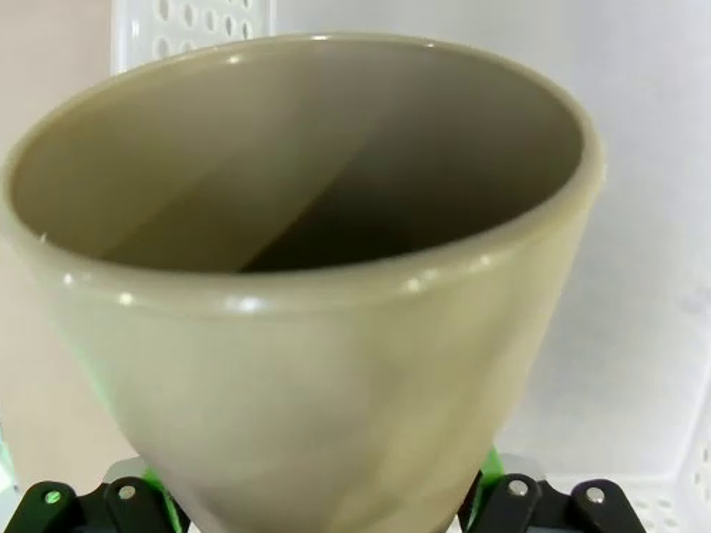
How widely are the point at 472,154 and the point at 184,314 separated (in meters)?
0.07

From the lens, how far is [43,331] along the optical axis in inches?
8.91

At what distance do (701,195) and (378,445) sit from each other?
16.8cm

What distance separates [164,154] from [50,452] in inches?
9.50

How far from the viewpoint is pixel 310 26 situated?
0.561ft

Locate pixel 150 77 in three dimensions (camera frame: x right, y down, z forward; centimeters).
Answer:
(-4.0, -3.7, 9.2)

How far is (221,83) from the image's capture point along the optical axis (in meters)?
0.10

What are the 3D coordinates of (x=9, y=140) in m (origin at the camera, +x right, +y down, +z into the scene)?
(-0.165, -0.061, 0.204)

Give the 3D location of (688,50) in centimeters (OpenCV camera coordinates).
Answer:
(12.3, -7.8, 15.0)

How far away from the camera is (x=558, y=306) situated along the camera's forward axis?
18.1 centimetres

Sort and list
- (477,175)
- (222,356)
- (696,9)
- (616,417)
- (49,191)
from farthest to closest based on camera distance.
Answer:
(616,417) → (696,9) → (477,175) → (49,191) → (222,356)

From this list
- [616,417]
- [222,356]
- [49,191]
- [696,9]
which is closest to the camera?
[222,356]

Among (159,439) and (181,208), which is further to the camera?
(181,208)

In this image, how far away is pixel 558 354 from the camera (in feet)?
0.61

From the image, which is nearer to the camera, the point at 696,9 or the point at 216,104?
the point at 216,104

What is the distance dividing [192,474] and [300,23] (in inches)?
6.17

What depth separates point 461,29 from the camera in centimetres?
16.4

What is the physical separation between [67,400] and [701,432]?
305 millimetres

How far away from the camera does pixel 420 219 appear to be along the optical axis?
4.41 inches

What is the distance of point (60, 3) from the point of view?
18.3 cm

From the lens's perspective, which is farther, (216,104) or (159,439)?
(216,104)

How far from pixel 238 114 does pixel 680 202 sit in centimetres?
15.6

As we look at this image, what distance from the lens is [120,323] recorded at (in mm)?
51
